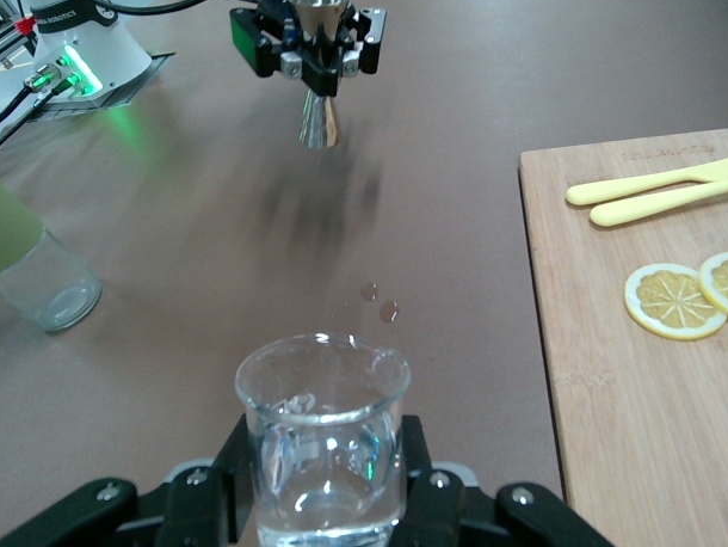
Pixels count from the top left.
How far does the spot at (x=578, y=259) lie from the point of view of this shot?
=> It's 13.3 inches away.
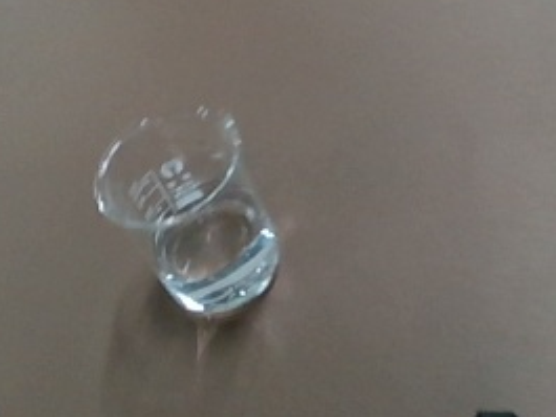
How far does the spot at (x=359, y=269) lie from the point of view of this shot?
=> It's 11.2 inches away.
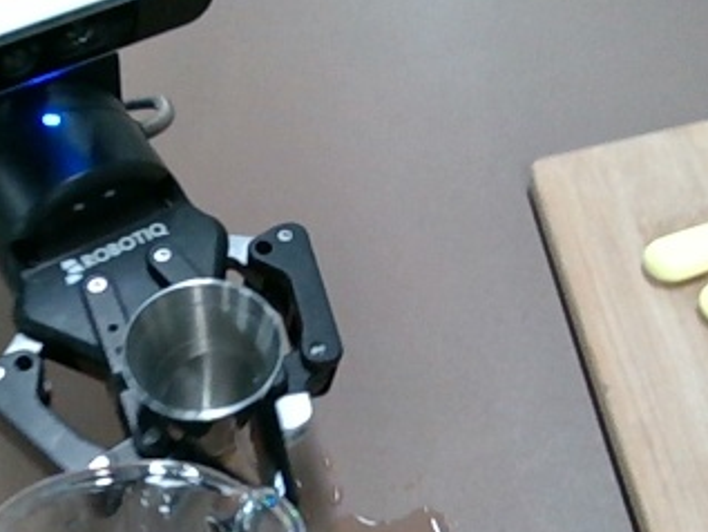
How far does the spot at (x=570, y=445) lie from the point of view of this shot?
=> It's 14.5 inches away.
